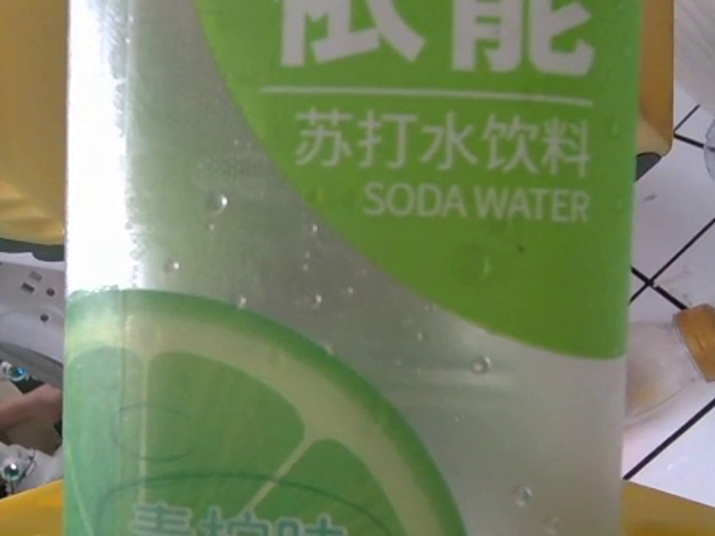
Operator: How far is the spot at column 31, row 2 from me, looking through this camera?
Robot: 107 mm
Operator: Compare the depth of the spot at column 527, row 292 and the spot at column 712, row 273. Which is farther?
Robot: the spot at column 712, row 273
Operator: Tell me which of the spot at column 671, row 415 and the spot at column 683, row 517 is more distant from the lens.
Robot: the spot at column 671, row 415
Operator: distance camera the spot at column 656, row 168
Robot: 497 mm
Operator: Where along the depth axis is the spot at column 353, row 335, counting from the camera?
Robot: 52 mm
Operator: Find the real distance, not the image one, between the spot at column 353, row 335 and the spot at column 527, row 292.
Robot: 15 mm
